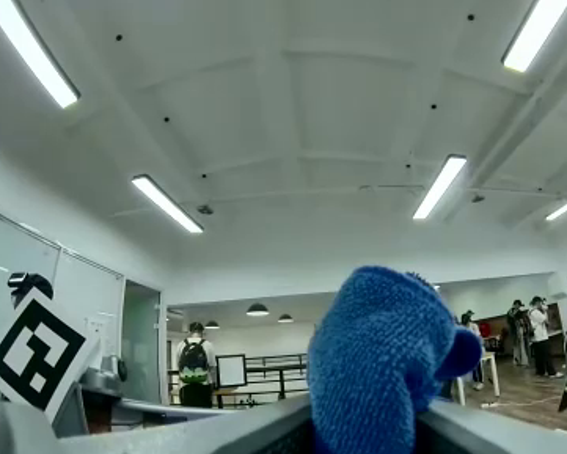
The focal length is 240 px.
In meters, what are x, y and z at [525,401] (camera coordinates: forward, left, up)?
(1.459, -3.033, -2.271)

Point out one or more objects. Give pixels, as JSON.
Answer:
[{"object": "blue cloth", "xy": [369, 376]}]

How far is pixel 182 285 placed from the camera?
412.2cm

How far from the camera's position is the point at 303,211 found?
4182 millimetres

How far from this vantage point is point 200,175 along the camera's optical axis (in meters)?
3.618

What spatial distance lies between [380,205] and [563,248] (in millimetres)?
4071

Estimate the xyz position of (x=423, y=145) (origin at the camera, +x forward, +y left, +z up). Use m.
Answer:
(2.677, -1.701, 1.137)

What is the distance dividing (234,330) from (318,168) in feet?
14.905

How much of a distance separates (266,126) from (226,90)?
0.594 m

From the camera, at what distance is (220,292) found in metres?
3.959

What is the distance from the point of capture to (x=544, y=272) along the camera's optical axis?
285.1 centimetres

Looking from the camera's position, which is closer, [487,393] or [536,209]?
[487,393]

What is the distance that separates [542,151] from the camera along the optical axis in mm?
2004

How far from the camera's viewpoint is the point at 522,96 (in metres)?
1.642

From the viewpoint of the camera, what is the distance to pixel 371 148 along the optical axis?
2926mm

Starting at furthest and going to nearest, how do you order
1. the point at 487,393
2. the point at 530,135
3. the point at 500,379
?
the point at 500,379, the point at 487,393, the point at 530,135

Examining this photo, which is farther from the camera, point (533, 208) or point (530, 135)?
point (533, 208)

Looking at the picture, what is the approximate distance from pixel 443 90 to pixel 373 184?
1.697m
